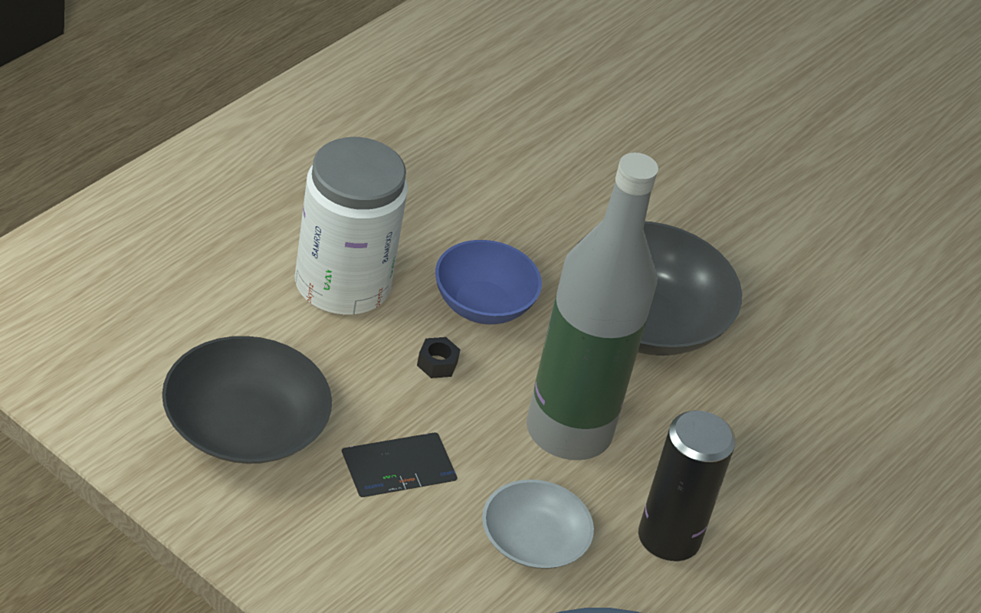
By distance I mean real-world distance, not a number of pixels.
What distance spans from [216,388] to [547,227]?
380 millimetres

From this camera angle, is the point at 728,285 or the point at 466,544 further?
the point at 728,285

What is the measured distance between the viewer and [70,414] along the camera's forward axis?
1.857 m

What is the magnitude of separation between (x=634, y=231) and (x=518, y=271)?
0.293m

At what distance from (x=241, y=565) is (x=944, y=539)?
594 mm

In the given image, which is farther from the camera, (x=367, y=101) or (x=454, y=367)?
(x=367, y=101)

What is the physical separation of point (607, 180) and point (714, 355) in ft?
0.776

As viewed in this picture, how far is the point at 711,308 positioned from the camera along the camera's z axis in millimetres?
2037

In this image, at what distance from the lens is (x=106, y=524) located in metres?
2.888

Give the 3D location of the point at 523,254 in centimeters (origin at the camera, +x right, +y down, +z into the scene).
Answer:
(3.0, -4.7, 202.5)

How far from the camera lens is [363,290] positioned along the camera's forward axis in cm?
196.0

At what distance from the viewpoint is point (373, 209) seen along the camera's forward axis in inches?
74.76

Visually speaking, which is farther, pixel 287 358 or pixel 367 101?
pixel 367 101

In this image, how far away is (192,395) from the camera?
73.98 inches

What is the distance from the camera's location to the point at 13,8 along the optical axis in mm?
3416

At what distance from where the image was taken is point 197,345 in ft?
6.201

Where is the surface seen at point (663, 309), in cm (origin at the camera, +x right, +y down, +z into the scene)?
(15.7, 0.3, 204.4)
